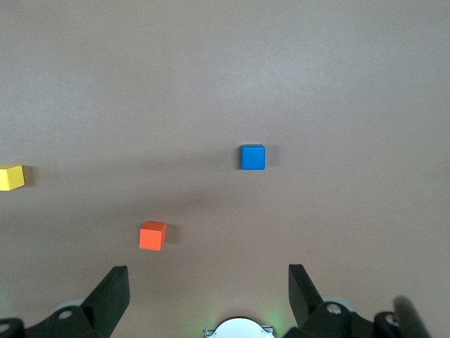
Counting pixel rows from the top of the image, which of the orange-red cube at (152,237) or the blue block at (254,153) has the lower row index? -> The blue block
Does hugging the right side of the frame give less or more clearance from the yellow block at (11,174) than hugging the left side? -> More
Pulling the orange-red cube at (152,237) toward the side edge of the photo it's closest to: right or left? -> Left
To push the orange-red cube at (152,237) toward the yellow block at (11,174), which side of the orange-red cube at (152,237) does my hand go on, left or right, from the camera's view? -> Right
